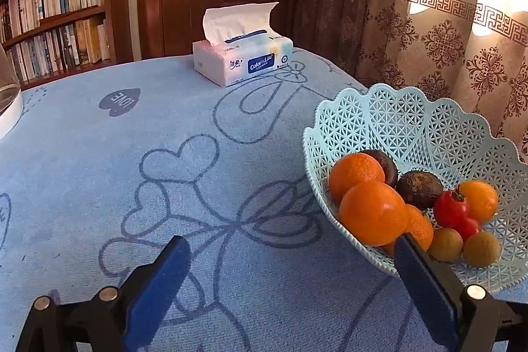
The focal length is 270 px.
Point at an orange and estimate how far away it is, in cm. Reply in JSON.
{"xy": [351, 170], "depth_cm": 17.2}
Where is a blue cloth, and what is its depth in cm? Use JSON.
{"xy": [283, 336], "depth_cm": 12.8}
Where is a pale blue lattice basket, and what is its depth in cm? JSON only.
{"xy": [448, 142], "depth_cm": 24.9}
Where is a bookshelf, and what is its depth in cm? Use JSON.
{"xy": [113, 8], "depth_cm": 81.3}
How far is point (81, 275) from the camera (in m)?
0.130
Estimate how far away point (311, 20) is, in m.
0.963
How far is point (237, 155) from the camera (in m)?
0.238
